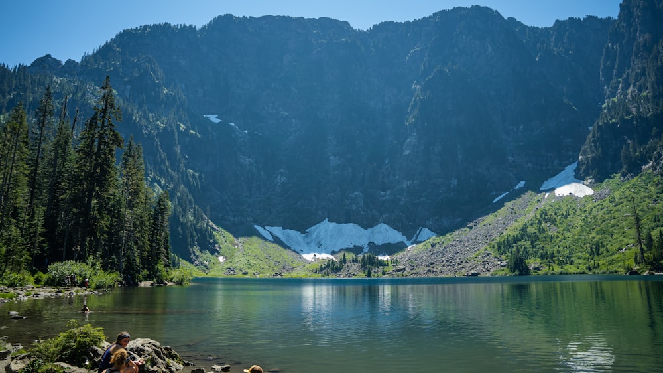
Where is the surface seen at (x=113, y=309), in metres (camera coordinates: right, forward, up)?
(-22.56, 41.91, -12.70)

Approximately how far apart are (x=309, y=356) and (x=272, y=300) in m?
45.1

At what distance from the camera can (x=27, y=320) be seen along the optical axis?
31078 millimetres

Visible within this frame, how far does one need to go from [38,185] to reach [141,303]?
41.9 meters

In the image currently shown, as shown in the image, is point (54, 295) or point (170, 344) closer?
point (170, 344)

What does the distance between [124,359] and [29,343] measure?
1543 cm

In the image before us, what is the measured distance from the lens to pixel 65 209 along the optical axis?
70.9m

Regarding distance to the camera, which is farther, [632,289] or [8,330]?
[632,289]

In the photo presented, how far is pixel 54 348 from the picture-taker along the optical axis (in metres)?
19.1

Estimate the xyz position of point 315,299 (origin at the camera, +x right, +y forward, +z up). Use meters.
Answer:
(-2.90, 72.50, -20.19)

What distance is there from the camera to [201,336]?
31.1 m

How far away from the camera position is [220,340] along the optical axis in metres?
29.5

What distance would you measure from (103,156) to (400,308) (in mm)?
51983

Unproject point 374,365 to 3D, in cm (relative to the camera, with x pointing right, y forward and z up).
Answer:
(243, 2306, -1015)

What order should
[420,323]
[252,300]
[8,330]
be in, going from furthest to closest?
[252,300] → [420,323] → [8,330]

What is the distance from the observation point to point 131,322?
34500 millimetres

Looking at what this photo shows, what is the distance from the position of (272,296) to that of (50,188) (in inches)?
1712

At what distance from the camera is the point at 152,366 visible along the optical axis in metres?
19.6

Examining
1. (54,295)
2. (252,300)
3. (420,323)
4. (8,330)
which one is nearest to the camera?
(8,330)

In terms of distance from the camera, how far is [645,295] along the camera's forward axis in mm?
60062

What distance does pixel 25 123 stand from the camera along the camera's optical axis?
213 ft

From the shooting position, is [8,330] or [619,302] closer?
[8,330]

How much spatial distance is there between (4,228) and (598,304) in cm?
7506
